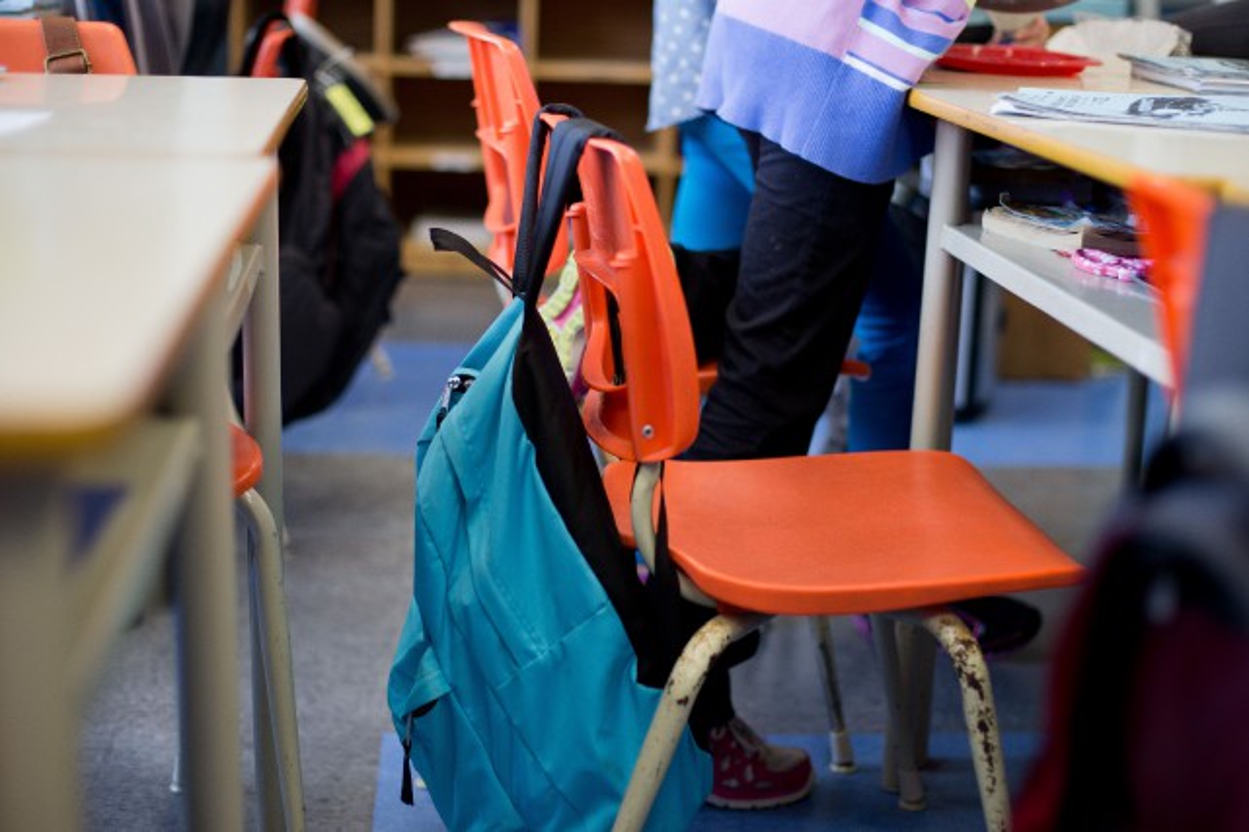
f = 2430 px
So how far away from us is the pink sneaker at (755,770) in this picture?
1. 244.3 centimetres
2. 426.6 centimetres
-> 1
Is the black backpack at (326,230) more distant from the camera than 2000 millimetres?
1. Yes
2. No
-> 1
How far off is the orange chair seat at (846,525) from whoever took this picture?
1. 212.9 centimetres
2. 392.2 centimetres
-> 1
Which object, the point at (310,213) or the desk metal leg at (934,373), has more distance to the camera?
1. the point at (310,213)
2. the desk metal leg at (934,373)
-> 1
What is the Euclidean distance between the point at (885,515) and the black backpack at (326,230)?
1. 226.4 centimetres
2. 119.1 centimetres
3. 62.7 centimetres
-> 2
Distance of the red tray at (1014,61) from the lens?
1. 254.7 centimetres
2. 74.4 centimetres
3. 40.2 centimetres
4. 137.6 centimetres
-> 1
